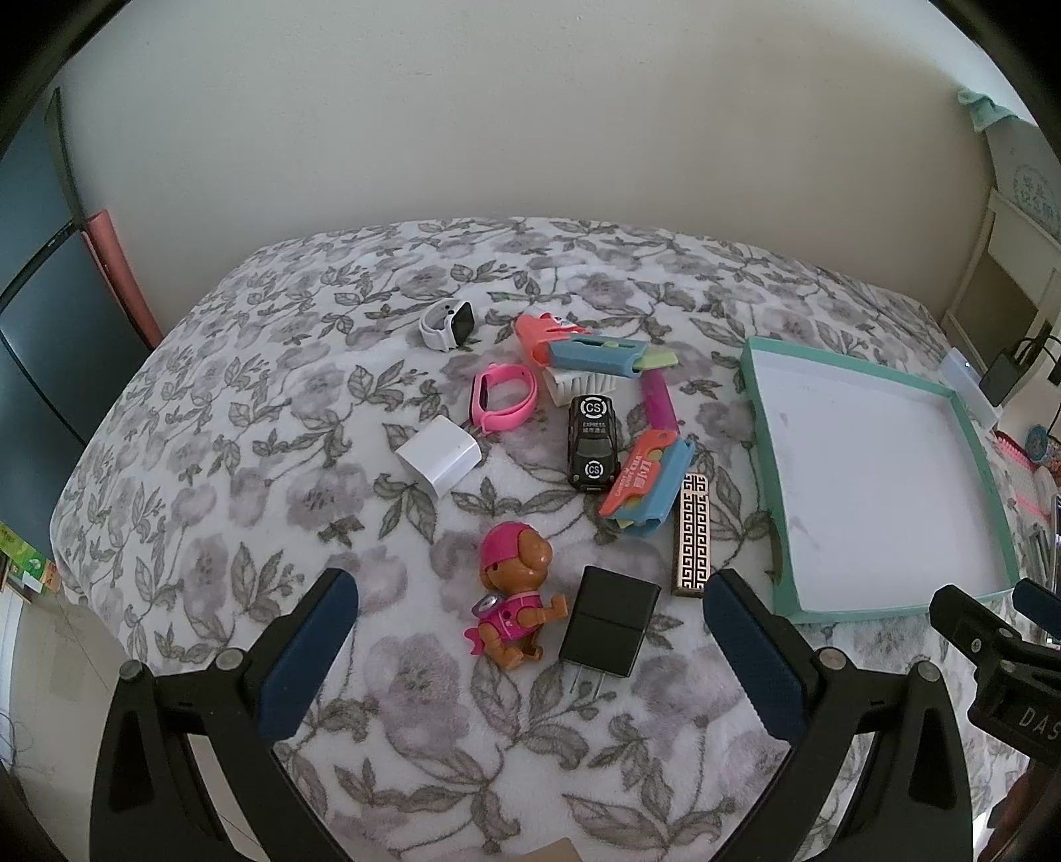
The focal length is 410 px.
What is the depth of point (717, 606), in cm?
10.0
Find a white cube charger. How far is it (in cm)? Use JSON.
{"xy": [439, 458], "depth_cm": 25.6}
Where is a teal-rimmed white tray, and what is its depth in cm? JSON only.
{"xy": [762, 412], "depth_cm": 25.8}
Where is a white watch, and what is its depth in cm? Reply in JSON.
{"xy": [447, 324], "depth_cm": 33.9}
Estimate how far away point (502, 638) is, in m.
0.195
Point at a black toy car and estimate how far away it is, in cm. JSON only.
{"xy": [592, 442], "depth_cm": 25.9}
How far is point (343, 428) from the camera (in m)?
0.313
